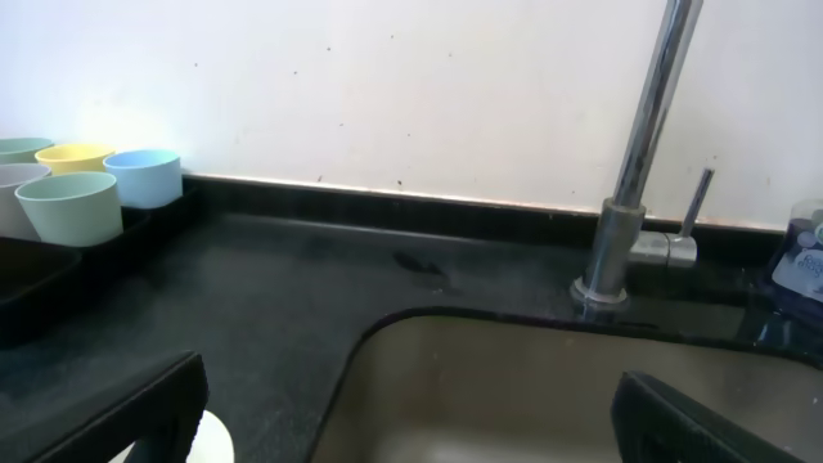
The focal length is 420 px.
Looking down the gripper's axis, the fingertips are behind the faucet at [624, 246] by 0.268 meters.
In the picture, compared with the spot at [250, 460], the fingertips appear higher.
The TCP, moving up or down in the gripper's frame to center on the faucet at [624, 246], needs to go 0.115 meters down.
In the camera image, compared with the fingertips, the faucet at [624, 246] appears higher.
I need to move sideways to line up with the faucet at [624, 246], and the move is 0.192 meters right.
